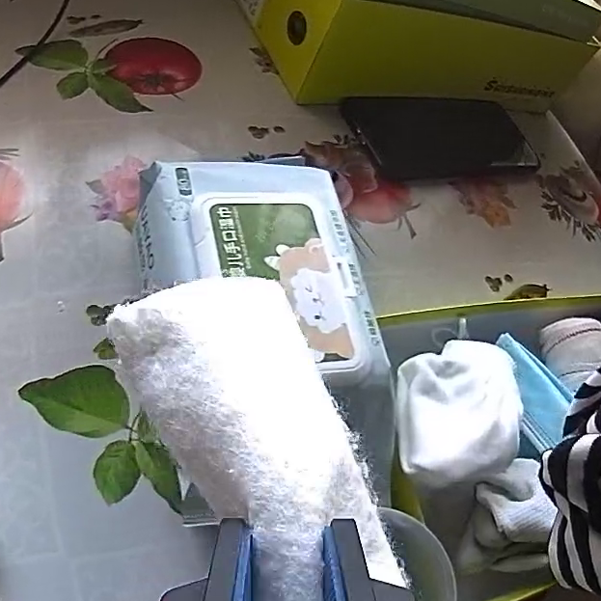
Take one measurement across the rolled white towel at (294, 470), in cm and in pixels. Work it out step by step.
Real size ~ 3.5 cm
Edges: (210, 507), (352, 446)
Size in pixels = sqrt((352 - 210)**2 + (507 - 446)**2) = 155 px
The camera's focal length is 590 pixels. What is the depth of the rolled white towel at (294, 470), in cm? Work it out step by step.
Depth = focal length * real size / size in pixels = 590 * 3.5 / 155 = 13.3 cm
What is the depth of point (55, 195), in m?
0.30
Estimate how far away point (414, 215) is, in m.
0.37
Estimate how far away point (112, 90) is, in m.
0.34
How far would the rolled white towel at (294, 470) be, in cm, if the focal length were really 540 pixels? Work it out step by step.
Depth = focal length * real size / size in pixels = 540 * 3.5 / 155 = 12.2 cm
